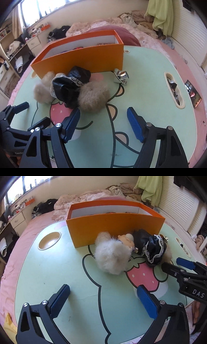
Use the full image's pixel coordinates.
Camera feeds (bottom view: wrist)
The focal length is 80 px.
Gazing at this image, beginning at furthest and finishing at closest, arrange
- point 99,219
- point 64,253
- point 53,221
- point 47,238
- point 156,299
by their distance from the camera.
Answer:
point 53,221
point 47,238
point 64,253
point 99,219
point 156,299

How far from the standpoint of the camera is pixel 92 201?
179 millimetres

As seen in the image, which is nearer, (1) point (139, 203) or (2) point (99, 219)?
(2) point (99, 219)

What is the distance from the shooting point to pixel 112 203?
197mm

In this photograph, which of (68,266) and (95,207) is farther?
(95,207)

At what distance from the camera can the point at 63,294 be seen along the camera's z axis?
8.7 cm

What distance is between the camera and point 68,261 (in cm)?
14.3

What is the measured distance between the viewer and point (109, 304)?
10.1 centimetres

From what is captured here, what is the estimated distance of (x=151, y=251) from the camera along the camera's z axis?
0.113 meters

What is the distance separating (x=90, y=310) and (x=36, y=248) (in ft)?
0.729

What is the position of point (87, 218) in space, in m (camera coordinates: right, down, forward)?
(-0.024, -0.070, 0.110)

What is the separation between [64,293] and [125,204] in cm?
29.3

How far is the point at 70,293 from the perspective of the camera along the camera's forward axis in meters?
0.110

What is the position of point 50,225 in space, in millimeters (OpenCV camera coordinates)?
(-211, -150, 240)

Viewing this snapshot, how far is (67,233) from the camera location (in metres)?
0.194

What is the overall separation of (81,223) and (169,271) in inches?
6.84

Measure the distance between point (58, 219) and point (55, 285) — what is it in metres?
0.673

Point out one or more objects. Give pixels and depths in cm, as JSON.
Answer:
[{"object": "orange box", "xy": [114, 229], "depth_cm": 14.2}, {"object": "furry doll", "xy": [114, 259], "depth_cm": 10.0}, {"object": "table", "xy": [51, 266], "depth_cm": 13.7}]
